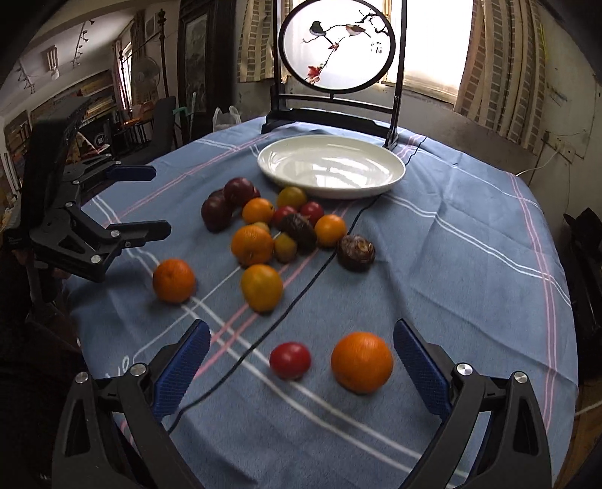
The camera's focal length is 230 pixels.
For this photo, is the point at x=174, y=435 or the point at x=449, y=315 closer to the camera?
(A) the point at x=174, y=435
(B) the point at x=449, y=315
A
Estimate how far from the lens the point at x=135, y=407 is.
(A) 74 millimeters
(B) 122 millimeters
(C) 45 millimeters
C
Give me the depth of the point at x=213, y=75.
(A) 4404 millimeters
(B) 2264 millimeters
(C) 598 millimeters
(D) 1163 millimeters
D
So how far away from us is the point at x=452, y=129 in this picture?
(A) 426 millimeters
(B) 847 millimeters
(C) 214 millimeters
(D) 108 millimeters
B
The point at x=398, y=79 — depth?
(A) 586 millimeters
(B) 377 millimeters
B
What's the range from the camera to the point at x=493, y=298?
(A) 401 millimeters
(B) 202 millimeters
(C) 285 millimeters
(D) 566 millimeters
B
